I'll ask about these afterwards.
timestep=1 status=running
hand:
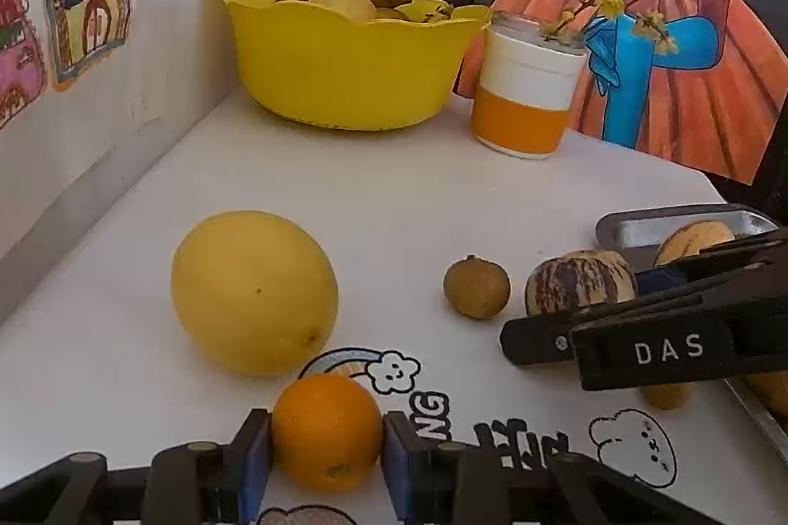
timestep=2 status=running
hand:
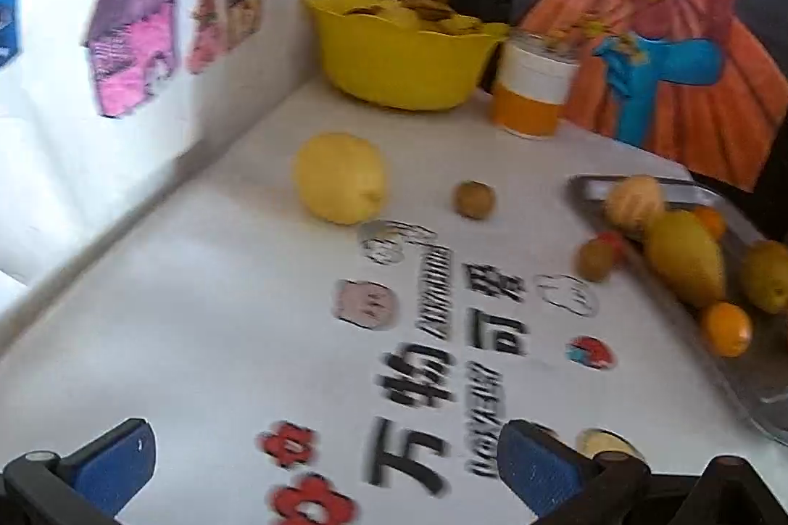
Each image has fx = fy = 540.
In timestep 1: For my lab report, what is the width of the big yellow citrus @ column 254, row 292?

roughly 52 mm

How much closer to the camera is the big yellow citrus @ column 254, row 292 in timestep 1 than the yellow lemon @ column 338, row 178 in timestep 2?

140 mm

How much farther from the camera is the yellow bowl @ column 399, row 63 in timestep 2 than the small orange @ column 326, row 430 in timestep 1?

325 mm

